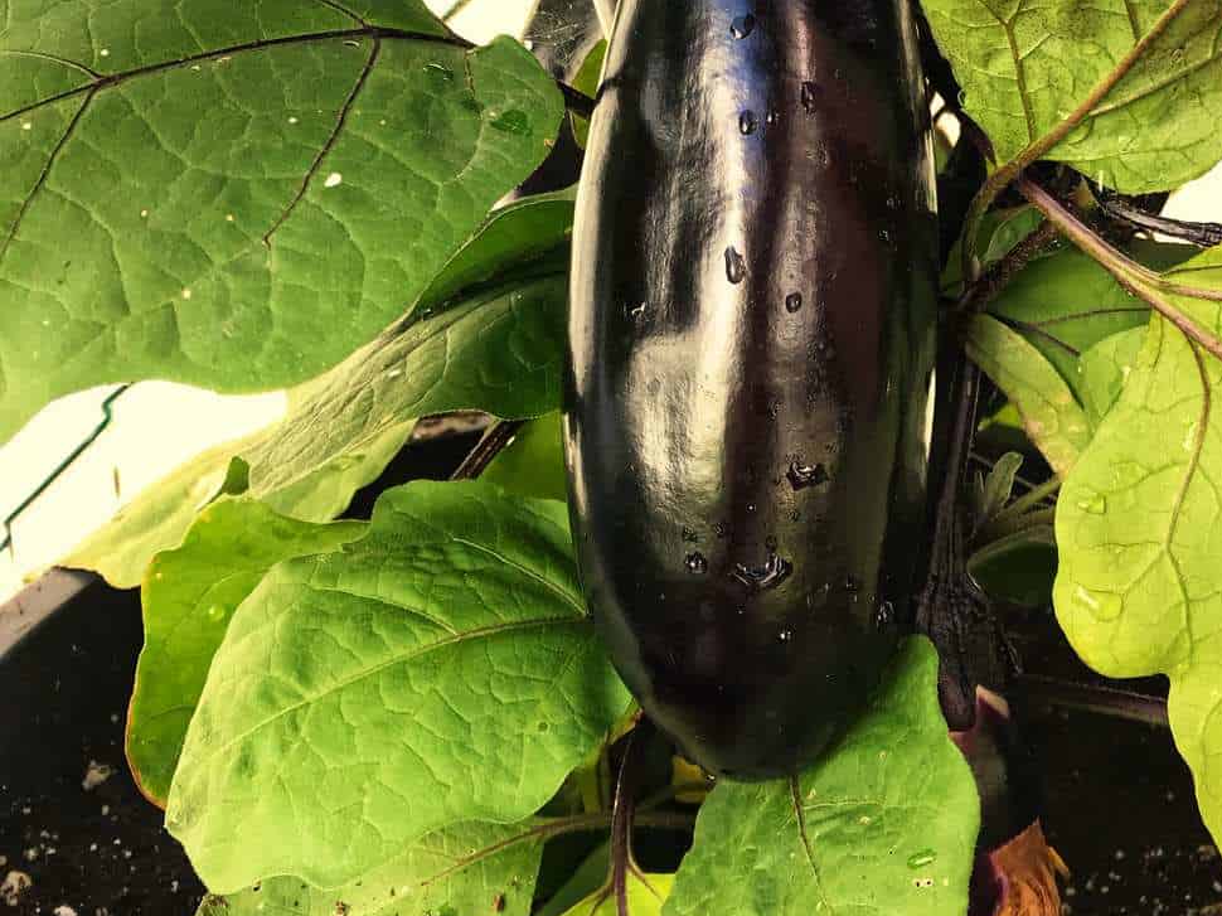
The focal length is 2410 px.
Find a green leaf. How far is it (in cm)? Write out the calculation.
Pixel: (376, 398)
Edges: (97, 572), (561, 281)
Size in pixels = sqrt((561 - 97)^2 + (572 - 281)^2) = 548 px
Real size ≈ 10.7 cm
Depth = focal length * real size / size in pixels = 2410 * 10.7 / 548 = 47.1 cm
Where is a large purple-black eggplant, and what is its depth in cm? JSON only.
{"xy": [752, 290], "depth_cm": 38.0}
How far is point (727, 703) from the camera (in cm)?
39.6
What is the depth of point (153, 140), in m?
0.408
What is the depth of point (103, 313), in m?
0.392
